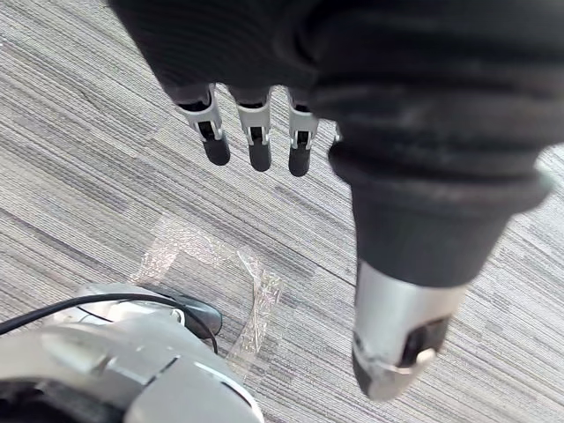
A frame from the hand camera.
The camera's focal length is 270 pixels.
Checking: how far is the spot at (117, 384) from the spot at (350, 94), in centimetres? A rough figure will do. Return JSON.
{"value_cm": 15}
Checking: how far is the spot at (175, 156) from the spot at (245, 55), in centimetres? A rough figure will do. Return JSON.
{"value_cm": 56}
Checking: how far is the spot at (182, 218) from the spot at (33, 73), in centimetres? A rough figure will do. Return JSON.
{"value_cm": 42}
